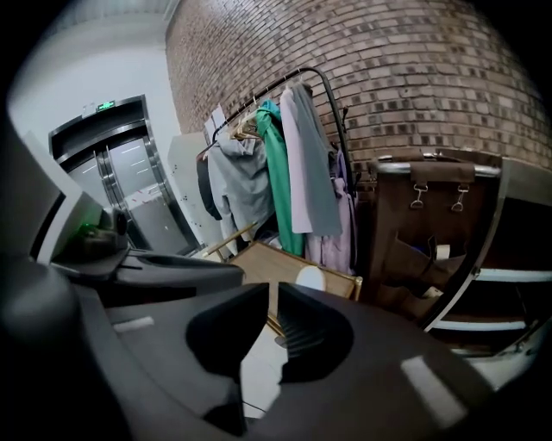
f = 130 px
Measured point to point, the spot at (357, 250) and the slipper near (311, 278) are 28.6 centimetres apart.
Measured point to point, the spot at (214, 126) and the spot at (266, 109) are 117.0 centimetres apart.
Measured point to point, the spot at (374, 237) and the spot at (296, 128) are 43.2 centimetres apart.
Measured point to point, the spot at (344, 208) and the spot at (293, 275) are 35.5 centimetres apart.
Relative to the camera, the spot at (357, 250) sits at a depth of 56.3 centimetres.
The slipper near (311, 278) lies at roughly 46.6 centimetres from the camera.
